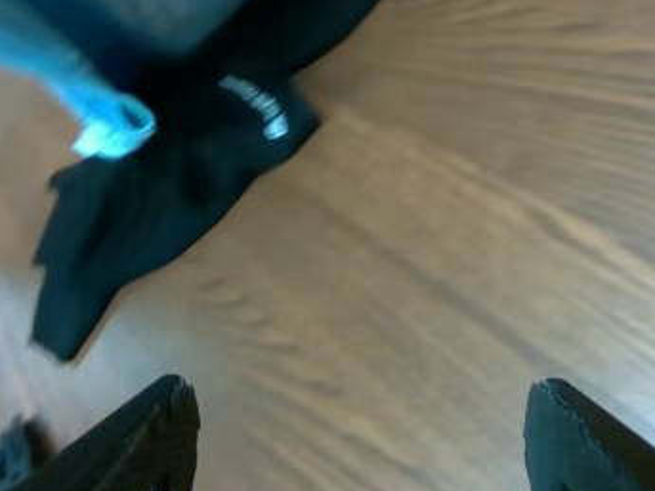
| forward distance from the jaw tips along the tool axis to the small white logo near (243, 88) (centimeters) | 42.9 |
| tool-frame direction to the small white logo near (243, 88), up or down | down |
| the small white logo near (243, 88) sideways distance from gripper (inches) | 3.9 left |
